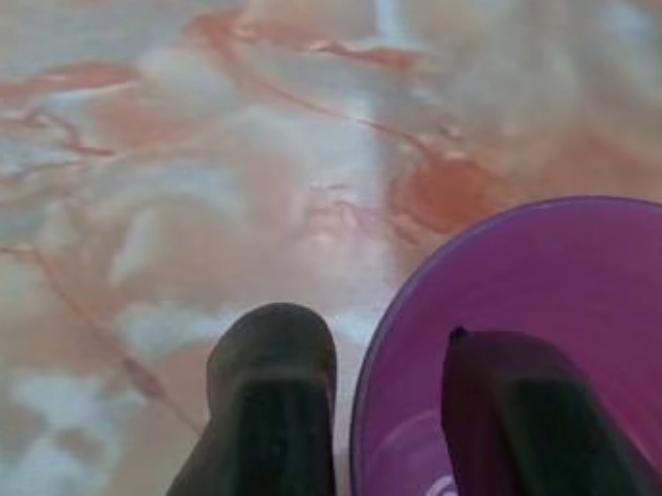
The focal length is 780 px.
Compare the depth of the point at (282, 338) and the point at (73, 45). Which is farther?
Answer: the point at (73, 45)
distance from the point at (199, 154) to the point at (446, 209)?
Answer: roughly 0.067m
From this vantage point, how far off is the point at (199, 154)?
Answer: roughly 0.207m
